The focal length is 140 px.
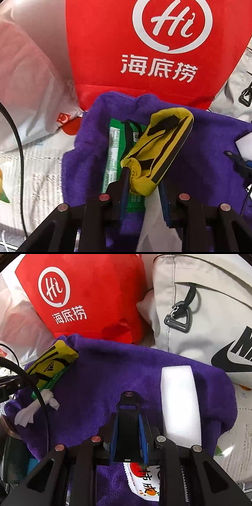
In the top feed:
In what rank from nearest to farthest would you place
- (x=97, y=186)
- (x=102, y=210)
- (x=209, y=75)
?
(x=102, y=210) < (x=97, y=186) < (x=209, y=75)

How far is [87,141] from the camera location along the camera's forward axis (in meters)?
0.146

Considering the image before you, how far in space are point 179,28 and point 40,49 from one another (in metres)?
0.168

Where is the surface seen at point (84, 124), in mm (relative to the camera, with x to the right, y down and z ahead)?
(-51, -3, 164)

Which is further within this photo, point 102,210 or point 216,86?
point 216,86

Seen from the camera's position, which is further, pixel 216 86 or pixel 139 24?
pixel 216 86

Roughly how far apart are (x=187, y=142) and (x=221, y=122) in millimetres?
86

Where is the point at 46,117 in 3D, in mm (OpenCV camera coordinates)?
(-110, -13, 165)

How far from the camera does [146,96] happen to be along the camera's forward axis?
0.186 meters

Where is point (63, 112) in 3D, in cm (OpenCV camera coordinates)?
(-9.9, -2.3, 20.3)

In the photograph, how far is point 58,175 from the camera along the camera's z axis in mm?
157

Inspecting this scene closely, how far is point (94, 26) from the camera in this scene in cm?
11.3

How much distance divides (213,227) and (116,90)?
18.6 centimetres

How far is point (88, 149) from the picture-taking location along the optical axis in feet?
0.460

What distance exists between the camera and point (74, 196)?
0.362 ft

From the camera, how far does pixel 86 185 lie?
12.0 centimetres

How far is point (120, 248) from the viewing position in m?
0.097

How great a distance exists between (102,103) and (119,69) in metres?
0.050

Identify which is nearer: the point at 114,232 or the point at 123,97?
the point at 114,232

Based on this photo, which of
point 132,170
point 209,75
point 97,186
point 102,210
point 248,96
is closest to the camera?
point 102,210

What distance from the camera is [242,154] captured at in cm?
18.4

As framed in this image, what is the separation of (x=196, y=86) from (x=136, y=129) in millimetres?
109

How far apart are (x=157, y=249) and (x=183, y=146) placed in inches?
5.92
